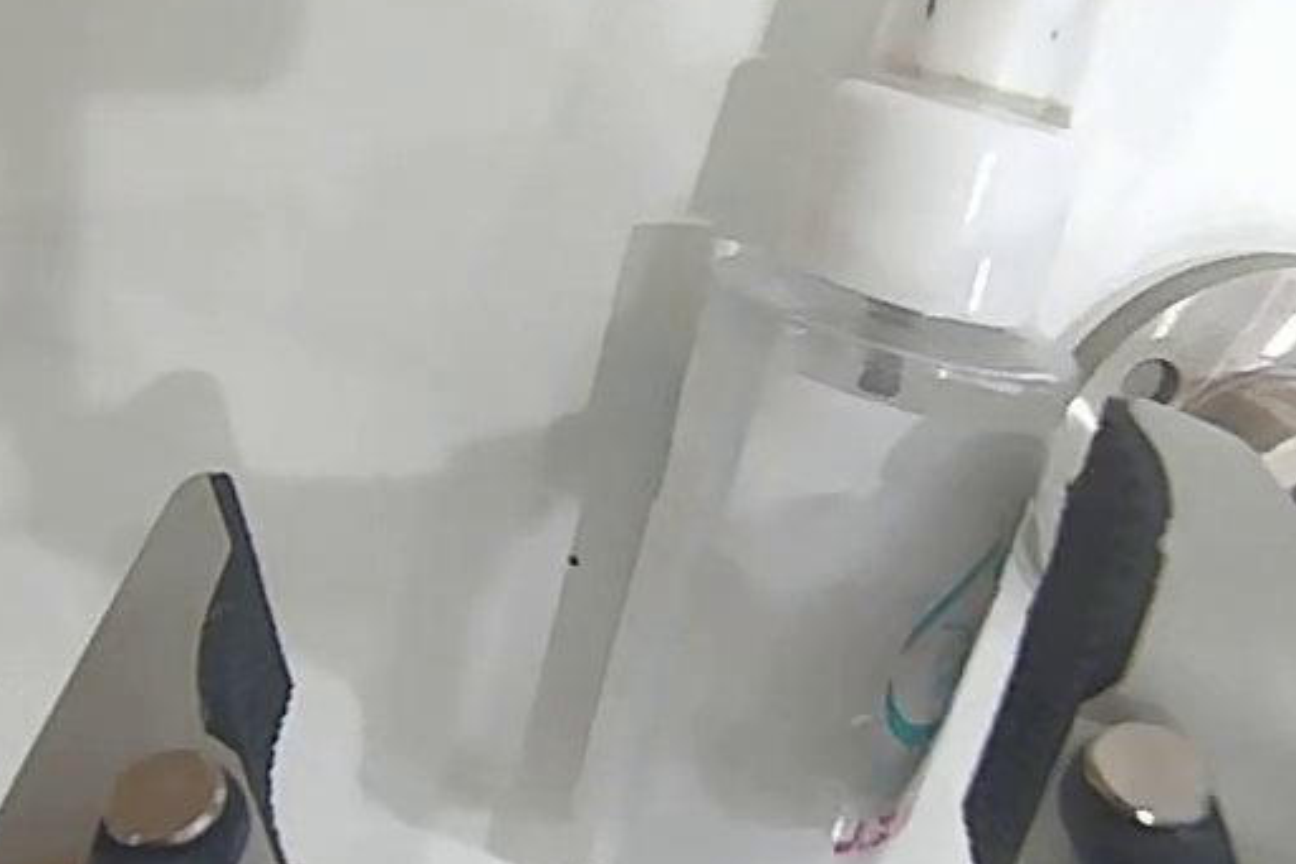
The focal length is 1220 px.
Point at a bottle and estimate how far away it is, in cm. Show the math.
Location: (872, 397)
Opposite edges: (683, 389), (1037, 484)
Size in pixels = √((1037 − 683)² + (484 − 389)²) = 367 px
Physical size ≈ 3.7 cm
Distance = focal length × physical size ÷ size in pixels = 1220 × 3.7 ÷ 367 = 12.3 cm
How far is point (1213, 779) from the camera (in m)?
0.087
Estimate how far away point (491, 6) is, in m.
0.134
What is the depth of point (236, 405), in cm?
15.2
